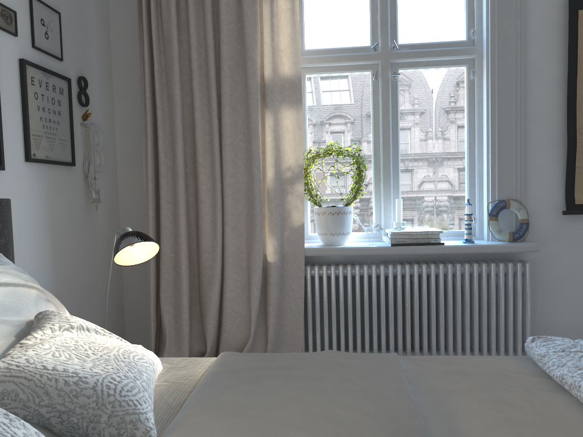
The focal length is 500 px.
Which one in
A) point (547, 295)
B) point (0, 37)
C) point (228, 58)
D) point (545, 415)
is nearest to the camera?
point (545, 415)

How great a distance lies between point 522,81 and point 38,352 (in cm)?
256

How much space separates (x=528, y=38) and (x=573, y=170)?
2.38 feet

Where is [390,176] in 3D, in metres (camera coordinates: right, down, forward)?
(0.55, -0.29, 2.83)

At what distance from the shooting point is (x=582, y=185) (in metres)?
2.64

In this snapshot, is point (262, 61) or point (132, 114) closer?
point (262, 61)

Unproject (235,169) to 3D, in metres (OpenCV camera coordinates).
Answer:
(-0.29, -0.30, 2.59)

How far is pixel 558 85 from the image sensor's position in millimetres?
2639

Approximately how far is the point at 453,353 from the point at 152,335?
1579mm

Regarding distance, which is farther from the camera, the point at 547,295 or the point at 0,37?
the point at 547,295

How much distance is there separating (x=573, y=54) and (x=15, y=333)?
2.76m

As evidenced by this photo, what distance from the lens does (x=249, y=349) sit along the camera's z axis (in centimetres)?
256

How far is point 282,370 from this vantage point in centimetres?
126

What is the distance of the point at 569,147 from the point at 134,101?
2.36 metres

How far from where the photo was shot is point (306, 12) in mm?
2863

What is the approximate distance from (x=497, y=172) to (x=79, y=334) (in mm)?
2228

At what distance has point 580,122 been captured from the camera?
2.60m

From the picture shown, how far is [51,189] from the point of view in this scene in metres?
2.25

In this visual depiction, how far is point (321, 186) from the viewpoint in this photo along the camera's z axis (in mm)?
2921

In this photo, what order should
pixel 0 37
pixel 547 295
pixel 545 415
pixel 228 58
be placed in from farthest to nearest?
pixel 547 295
pixel 228 58
pixel 0 37
pixel 545 415

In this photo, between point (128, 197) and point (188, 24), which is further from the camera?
point (128, 197)

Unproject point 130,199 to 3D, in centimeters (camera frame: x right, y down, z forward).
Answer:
(-93, -16, 291)

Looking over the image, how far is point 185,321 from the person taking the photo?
2.56 meters
